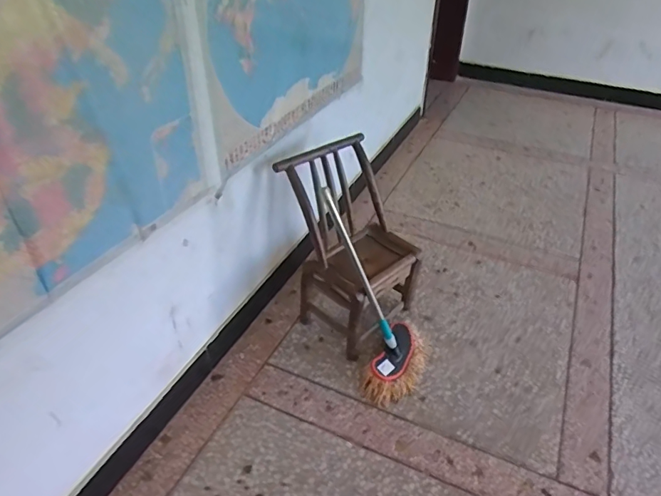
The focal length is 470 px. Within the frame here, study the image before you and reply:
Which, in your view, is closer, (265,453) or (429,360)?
(265,453)

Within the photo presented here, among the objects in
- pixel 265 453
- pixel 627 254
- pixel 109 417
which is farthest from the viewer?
pixel 627 254

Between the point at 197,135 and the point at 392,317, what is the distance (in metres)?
0.96

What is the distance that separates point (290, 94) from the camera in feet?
5.58

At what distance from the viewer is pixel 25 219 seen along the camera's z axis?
0.92 meters

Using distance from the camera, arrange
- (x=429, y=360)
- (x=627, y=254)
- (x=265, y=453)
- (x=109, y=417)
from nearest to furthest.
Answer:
(x=109, y=417) → (x=265, y=453) → (x=429, y=360) → (x=627, y=254)

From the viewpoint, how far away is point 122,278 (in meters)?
1.19

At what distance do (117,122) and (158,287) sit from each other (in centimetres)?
46.4

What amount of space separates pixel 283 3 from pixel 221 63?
14.63 inches

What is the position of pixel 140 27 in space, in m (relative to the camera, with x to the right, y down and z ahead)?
(-0.408, -0.474, 1.030)

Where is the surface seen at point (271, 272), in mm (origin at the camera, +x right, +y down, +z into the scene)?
(-228, 95, 1829)

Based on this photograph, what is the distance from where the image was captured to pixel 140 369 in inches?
52.69

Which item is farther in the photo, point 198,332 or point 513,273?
point 513,273

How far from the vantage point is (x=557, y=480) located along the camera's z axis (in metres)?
1.37

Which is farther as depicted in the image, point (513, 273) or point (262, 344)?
point (513, 273)

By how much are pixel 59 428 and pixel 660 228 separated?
269.1cm

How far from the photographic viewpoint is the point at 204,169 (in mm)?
1358

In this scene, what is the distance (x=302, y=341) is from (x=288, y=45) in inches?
41.00

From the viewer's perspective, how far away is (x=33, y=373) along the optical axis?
1060 mm

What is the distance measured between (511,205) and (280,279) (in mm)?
1385

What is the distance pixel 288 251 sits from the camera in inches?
75.63

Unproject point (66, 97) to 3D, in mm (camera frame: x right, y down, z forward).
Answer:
(-506, -289, 923)

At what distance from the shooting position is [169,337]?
139.6 centimetres
